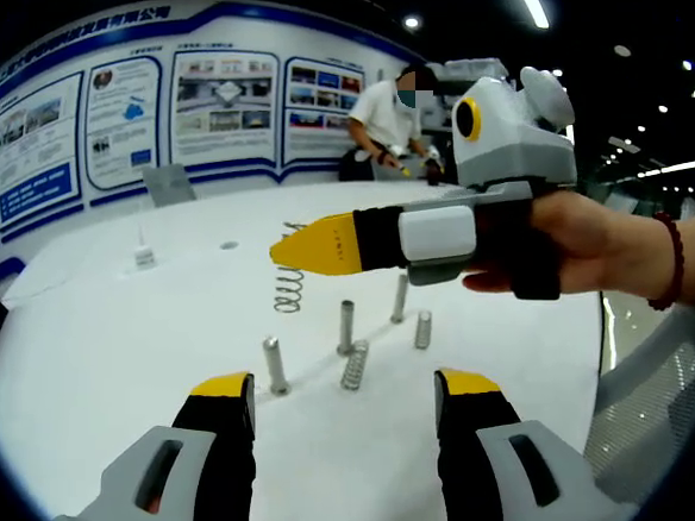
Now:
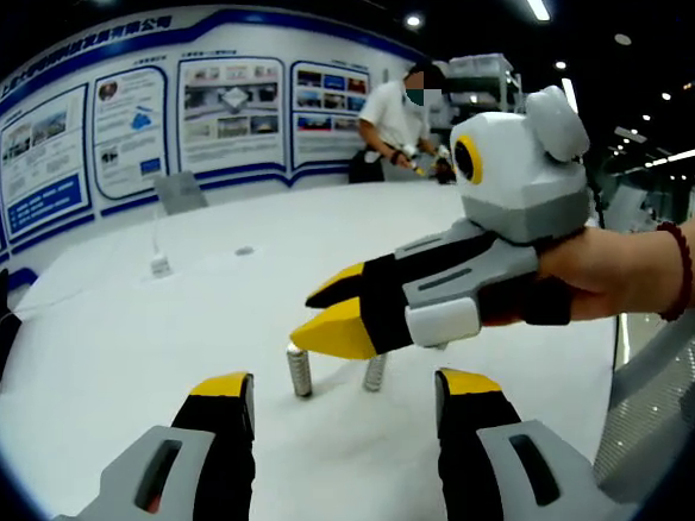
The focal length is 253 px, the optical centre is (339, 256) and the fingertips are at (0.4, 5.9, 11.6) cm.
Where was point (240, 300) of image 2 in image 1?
[223, 294]
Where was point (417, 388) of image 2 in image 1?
[397, 387]
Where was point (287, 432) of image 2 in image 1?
[269, 429]
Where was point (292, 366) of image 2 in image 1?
[268, 361]
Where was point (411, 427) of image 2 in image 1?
[395, 427]
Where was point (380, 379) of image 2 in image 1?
[359, 377]
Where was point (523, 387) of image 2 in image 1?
[509, 388]
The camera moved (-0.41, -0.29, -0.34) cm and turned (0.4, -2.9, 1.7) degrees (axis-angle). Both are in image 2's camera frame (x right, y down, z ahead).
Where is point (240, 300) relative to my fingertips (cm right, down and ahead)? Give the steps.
In image 1: (223, 294)
Lens distortion: small
Without the rotation = (223, 294) rotated by (-0.4, 2.9, -1.7) degrees = (239, 298)
Shift in y = 298 - 300 = -2 px, too small to triangulate
Depth ≈ 32.5 cm
Right of the camera ≈ -13.6 cm
Down from the camera ≈ 6.1 cm
Offset = (right, down, depth) - fingertips = (-13.6, 6.1, 32.5) - (0.4, 5.9, 11.6) = (-14.0, 0.2, 20.9) cm
Between the fingers? no
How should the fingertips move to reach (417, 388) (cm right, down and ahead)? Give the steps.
In image 1: (397, 387)
Lens distortion: too large to triangulate
Depth ≈ 19.3 cm
Right of the camera ≈ 6.8 cm
Down from the camera ≈ 11.6 cm
Offset = (right, down, depth) - fingertips = (6.8, 11.6, 19.3) - (0.4, 5.9, 11.6) = (6.4, 5.7, 7.7) cm
Between the fingers? no
